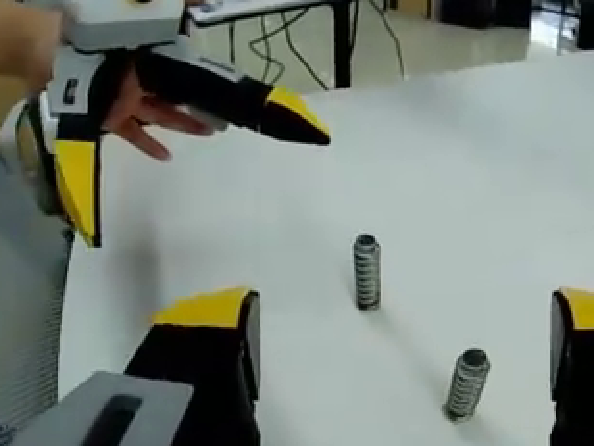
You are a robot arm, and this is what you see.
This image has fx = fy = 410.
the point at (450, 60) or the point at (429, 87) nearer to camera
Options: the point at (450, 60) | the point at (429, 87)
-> the point at (429, 87)
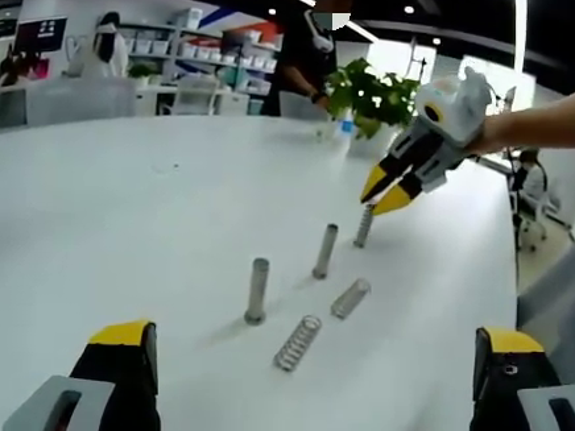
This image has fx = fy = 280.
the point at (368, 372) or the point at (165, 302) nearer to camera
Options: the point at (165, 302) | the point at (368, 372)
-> the point at (368, 372)
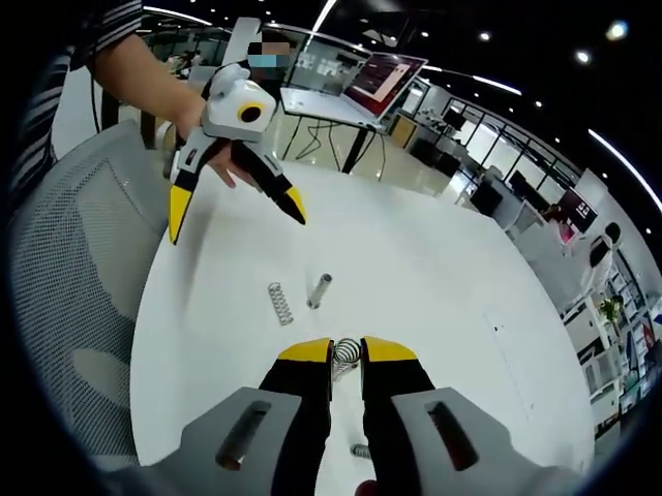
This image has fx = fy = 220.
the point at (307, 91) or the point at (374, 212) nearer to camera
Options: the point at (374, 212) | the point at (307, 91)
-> the point at (374, 212)
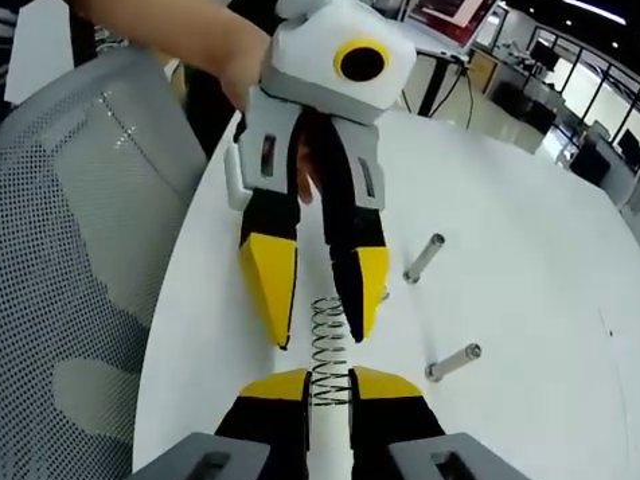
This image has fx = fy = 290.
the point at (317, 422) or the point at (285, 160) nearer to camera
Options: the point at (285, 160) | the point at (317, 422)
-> the point at (285, 160)
